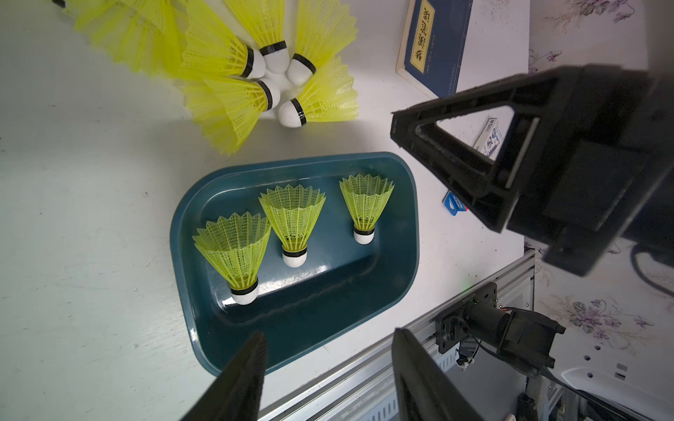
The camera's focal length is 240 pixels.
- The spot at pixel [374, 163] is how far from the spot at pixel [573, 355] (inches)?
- 15.6 in
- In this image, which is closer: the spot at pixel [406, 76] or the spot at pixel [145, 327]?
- The spot at pixel [145, 327]
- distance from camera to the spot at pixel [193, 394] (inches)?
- 9.1 in
